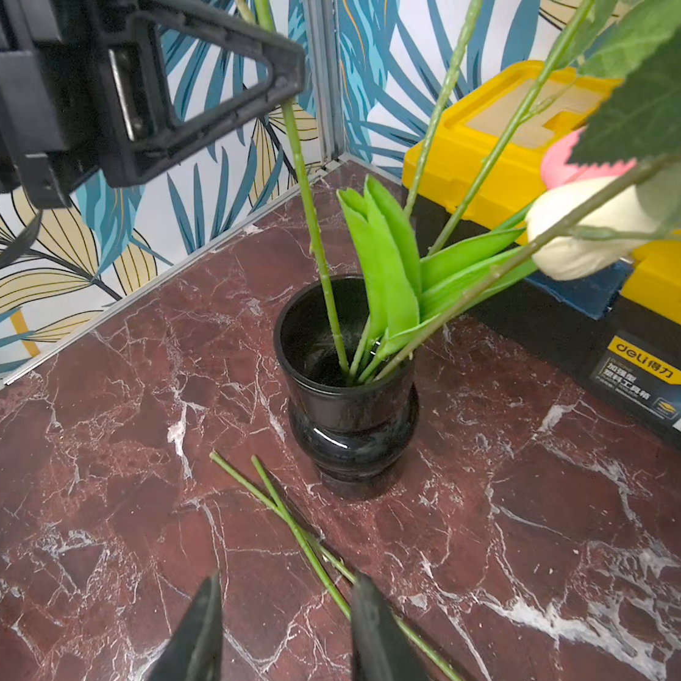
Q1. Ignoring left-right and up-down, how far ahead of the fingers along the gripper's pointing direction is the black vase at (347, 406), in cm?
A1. 15.2 cm

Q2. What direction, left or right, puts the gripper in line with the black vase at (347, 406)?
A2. Right

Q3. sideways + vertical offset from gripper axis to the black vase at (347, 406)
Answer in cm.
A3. Right: 3.8 cm / down: 4.9 cm

